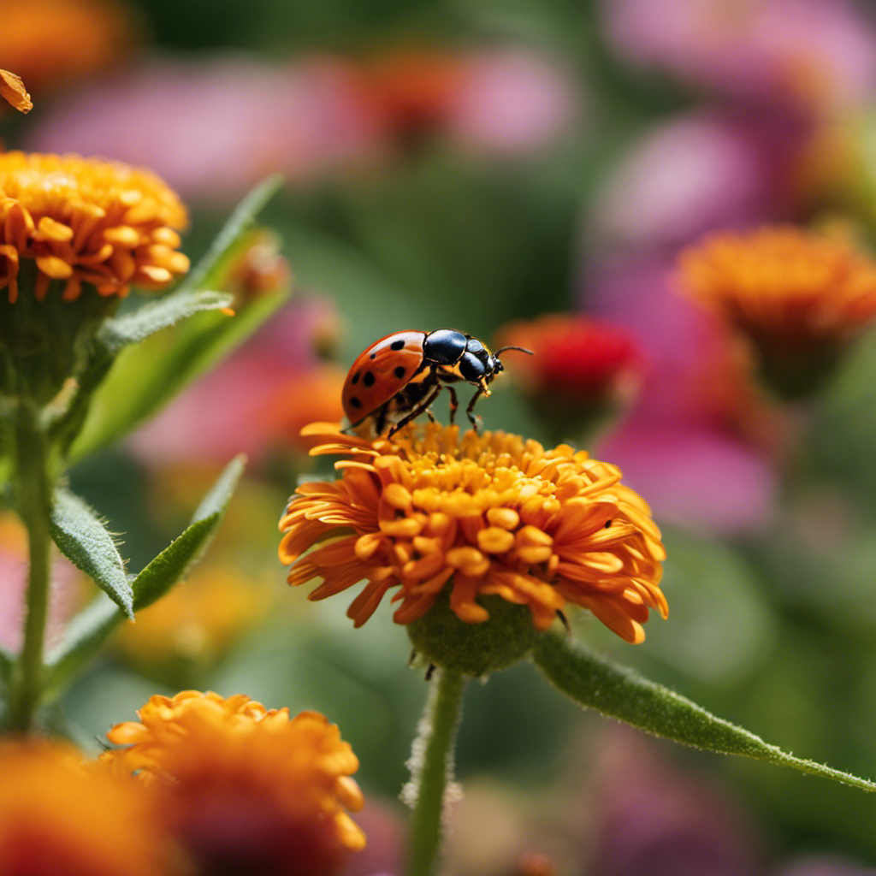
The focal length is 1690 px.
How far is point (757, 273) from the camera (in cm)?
8.9
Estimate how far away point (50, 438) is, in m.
0.071
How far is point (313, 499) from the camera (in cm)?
6.5
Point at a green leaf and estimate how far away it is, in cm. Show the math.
Location: (141, 585)
Edge pixels: (44, 695), (245, 458)
Span in the image = sqrt((245 - 44)^2 + (695 - 458)^2) = 311 px
Physical span ≈ 1.3 cm
Distance = focal length * physical span / span in the image = 1690 * 1.3 / 311 = 7.1 cm
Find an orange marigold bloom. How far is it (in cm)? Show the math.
Location: (474, 528)
Edge pixels: (290, 505), (663, 552)
Span in the image = sqrt((663 - 290)^2 + (552 - 505)^2) = 376 px
Physical span ≈ 1.4 cm
Distance = focal length * physical span / span in the image = 1690 * 1.4 / 376 = 6.3 cm
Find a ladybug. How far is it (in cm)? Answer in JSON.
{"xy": [416, 375], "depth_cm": 7.7}
